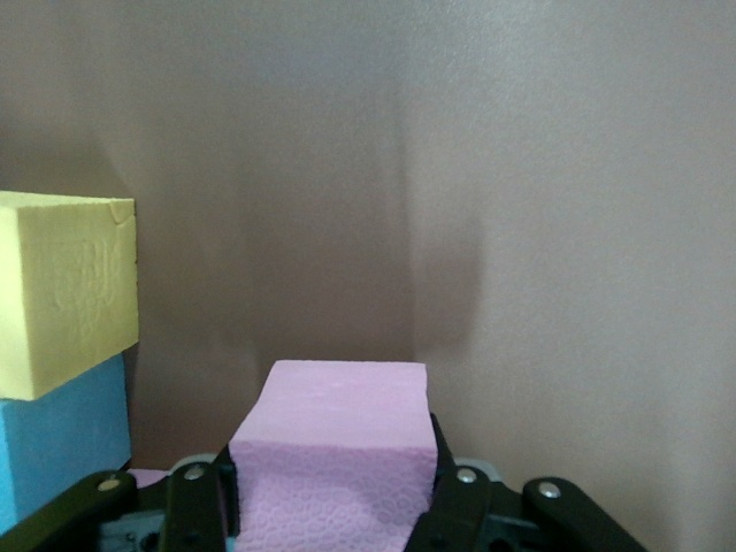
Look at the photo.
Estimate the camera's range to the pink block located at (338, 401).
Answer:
about 141mm
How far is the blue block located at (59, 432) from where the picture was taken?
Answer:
about 167mm
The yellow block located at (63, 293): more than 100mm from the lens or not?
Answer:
yes
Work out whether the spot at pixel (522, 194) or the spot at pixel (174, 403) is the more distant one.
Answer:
the spot at pixel (174, 403)
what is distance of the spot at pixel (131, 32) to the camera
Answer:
about 175mm
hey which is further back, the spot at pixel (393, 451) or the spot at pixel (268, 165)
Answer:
the spot at pixel (268, 165)
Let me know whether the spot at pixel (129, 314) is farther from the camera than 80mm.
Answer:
yes
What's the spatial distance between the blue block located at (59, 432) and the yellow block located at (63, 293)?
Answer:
about 56mm
